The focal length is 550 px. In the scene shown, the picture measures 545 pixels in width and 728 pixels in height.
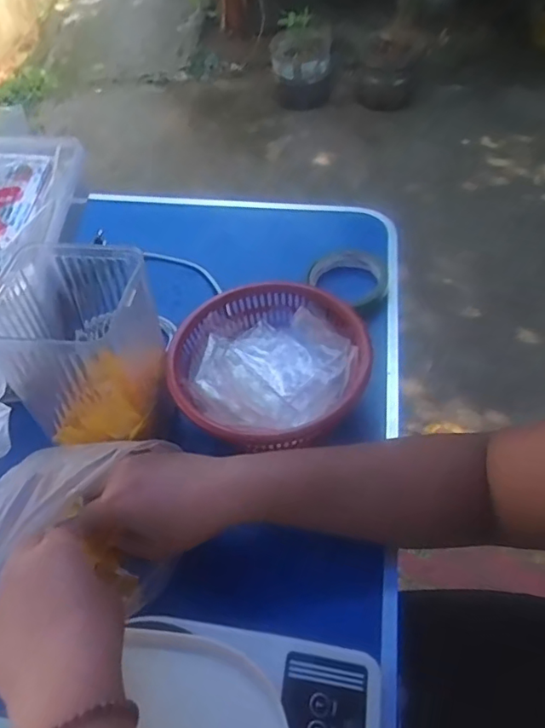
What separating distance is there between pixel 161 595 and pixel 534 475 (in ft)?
0.927

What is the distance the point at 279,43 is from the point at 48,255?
2032mm

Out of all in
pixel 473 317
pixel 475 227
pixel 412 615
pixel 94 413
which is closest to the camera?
pixel 94 413

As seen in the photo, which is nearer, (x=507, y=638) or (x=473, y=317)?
(x=507, y=638)

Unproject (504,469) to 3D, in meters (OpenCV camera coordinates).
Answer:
(0.165, 0.075, 0.389)

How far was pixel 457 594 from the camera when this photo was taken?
539 mm

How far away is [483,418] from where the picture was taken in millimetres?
1244

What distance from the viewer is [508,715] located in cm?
41.5

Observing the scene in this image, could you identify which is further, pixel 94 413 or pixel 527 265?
pixel 527 265

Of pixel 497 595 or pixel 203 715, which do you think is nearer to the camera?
pixel 203 715

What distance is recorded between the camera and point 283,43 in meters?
2.093

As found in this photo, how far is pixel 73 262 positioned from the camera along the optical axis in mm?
441

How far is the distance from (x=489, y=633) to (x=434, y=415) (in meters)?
0.816

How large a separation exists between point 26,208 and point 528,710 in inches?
24.10

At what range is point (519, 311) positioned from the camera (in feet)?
4.725

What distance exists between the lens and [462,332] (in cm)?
142.8

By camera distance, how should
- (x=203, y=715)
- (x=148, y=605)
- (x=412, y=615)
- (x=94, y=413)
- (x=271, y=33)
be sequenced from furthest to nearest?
1. (x=271, y=33)
2. (x=412, y=615)
3. (x=94, y=413)
4. (x=148, y=605)
5. (x=203, y=715)

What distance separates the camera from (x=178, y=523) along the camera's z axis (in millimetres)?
393

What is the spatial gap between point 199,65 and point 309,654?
2.488 m

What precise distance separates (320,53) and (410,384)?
1566 mm

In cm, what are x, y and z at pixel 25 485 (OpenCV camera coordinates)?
(-17.6, 8.6, 38.9)

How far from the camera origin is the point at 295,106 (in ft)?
7.052

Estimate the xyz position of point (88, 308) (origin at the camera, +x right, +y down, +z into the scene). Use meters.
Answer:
(-0.158, -0.048, 0.469)
